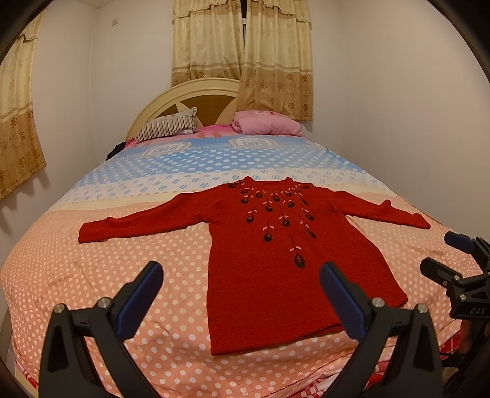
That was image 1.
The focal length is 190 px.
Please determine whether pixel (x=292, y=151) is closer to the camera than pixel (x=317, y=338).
no

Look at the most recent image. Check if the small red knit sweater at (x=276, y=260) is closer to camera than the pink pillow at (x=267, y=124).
yes

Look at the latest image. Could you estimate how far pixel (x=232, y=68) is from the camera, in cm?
~151.7 centimetres

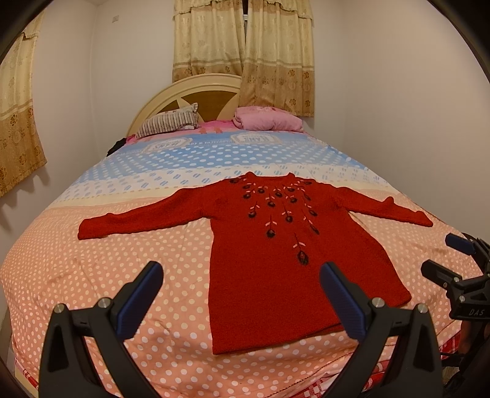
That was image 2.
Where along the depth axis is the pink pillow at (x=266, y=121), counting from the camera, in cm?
~136.4 centimetres

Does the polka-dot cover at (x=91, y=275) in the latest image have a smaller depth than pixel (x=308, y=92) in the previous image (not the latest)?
yes

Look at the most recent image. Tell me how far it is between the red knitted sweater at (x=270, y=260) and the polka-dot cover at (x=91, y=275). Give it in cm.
~34.2 centimetres

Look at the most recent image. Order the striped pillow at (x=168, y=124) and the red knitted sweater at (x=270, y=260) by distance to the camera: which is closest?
the red knitted sweater

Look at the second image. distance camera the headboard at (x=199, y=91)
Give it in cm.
~157.2 centimetres

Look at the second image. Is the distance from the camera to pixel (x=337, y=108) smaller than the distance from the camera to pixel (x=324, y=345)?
no

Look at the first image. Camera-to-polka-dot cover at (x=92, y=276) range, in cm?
~26.6 centimetres

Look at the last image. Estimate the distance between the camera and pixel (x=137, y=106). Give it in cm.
~159.0 centimetres

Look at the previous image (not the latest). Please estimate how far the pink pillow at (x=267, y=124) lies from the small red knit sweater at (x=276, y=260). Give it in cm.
~132.4 centimetres

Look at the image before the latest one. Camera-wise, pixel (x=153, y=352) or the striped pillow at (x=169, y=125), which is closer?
pixel (x=153, y=352)

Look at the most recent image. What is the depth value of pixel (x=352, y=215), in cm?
~42.8 centimetres

